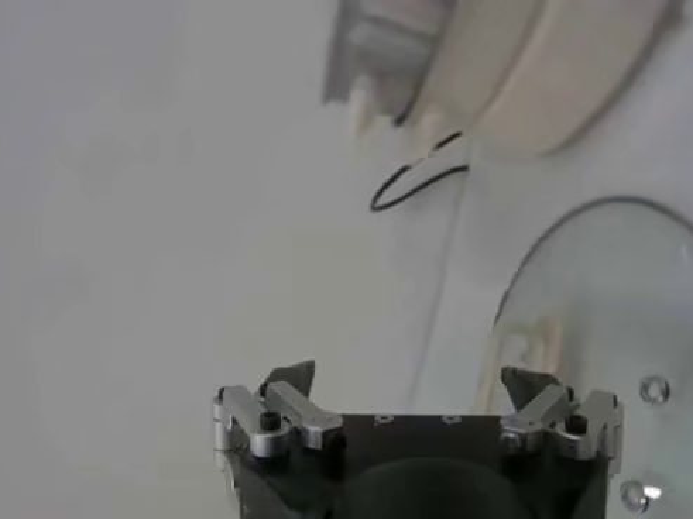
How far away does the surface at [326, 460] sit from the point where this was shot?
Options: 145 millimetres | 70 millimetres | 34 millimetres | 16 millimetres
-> 145 millimetres
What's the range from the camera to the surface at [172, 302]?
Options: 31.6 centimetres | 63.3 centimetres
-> 63.3 centimetres
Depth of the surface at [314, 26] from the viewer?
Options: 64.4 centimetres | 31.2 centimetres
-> 64.4 centimetres
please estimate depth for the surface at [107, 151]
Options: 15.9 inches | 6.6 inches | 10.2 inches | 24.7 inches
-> 24.7 inches
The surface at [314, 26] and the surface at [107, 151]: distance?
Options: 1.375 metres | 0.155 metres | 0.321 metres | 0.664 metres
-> 0.321 metres
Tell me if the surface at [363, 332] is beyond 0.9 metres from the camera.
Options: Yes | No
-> No
